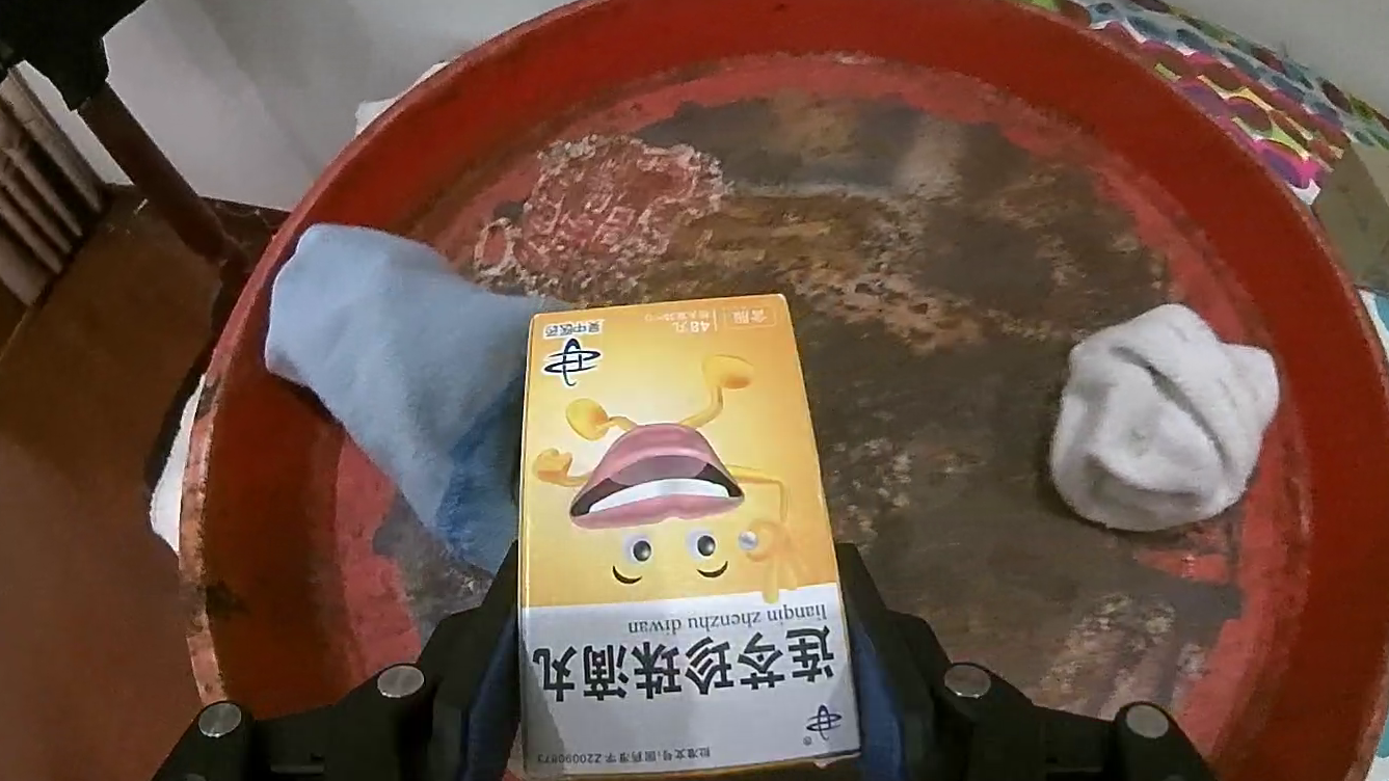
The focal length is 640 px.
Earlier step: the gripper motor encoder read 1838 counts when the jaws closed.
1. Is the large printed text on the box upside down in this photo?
Yes, it is upside down
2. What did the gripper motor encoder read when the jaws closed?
The gripper motor encoder read 1838 counts.
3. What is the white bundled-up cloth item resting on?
The round, worn red surface
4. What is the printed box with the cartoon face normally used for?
Holding medicine pills
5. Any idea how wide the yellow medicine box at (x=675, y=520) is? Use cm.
5.0 centimeters
